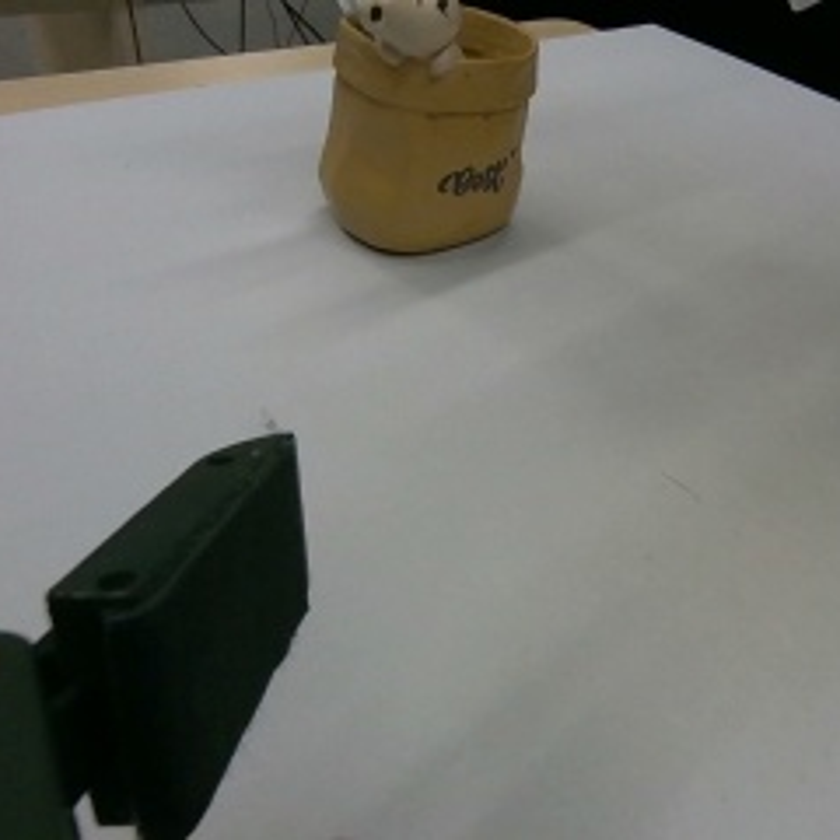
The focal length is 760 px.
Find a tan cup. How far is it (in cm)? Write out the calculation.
Pixel: (418, 162)
Edges: (333, 117), (521, 141)
Span in the image = √((521 - 333)² + (141 - 117)²) = 190 px
True span ≈ 7.2 cm
Depth = focal length × true span / span in the image = 760 × 7.2 / 190 = 28.8 cm
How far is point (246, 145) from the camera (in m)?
0.363
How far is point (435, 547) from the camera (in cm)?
20.2
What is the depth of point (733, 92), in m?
0.541
